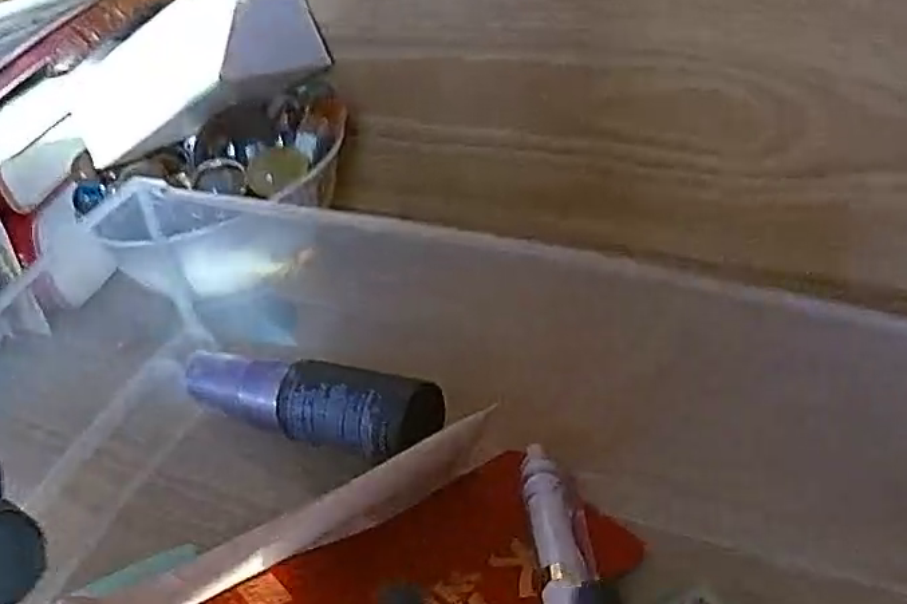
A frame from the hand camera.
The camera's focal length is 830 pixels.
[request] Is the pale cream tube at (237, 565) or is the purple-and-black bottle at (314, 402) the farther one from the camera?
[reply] the purple-and-black bottle
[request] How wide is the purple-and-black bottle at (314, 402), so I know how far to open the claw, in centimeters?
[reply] 2.5 cm
